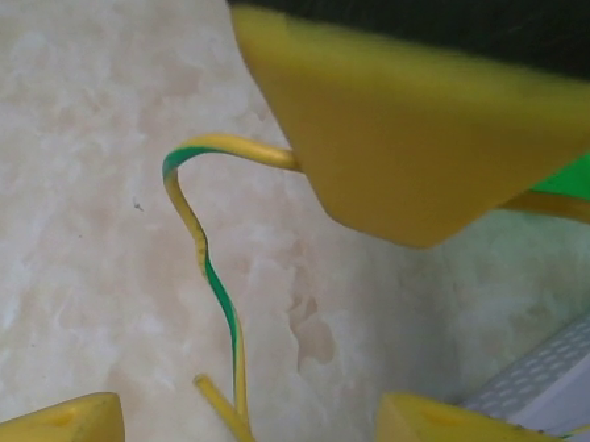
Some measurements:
(1) What's the depth of point (119, 305) in this frame? Report lengths in centimetres.
Solution: 26.9
(2) Tell me the distance from the camera to point (208, 322). Report lengths in centimetres.
Solution: 28.6
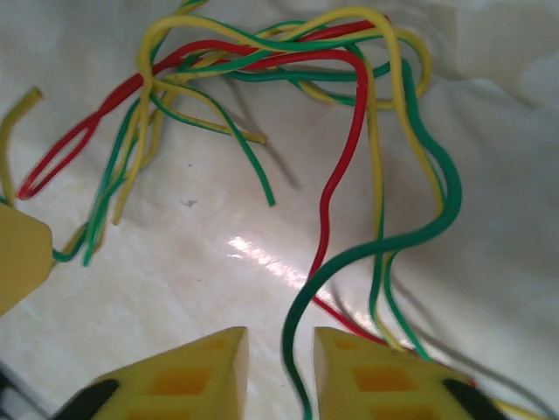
(3) What's the depth of point (51, 120) in this frame? Report lengths in centimetres.
Solution: 18.0
(4) Tell me the distance from the camera to point (452, 359). Report lengths in centimetres.
Solution: 12.7
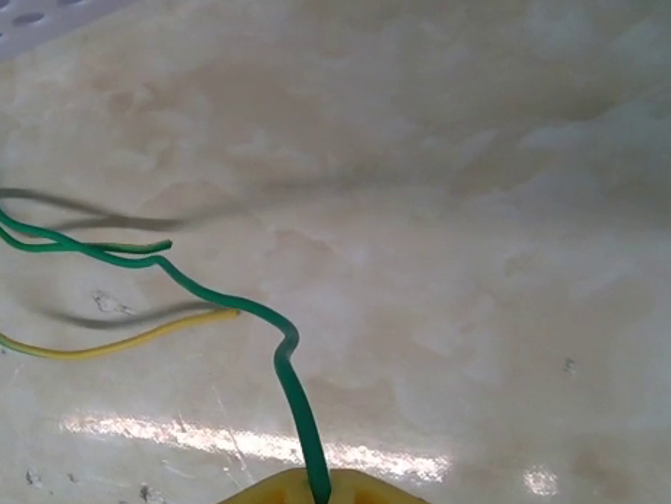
(5) What's the depth of point (179, 362) in this frame? Report lengths in centimetres.
Solution: 19.3
(6) Tell me the distance from the camera to point (408, 180). Report lengths in centimetres.
Solution: 17.7
